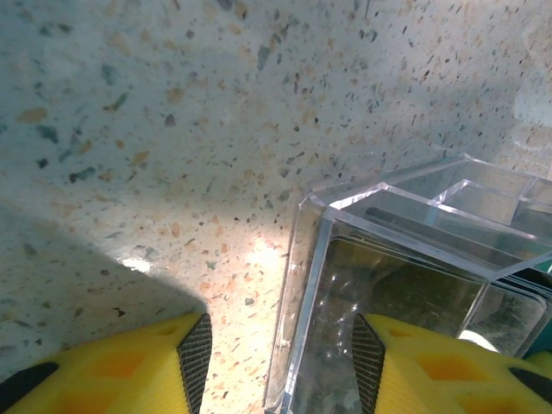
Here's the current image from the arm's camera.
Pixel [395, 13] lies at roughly 8.3 centimeters from the camera.
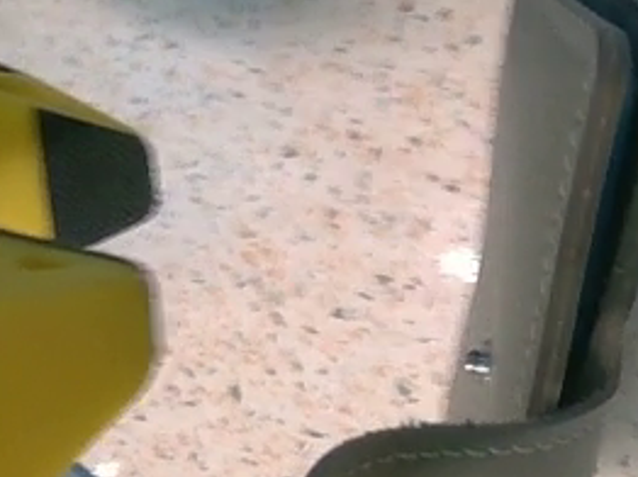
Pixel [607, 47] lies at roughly 13.7 centimeters from the camera.
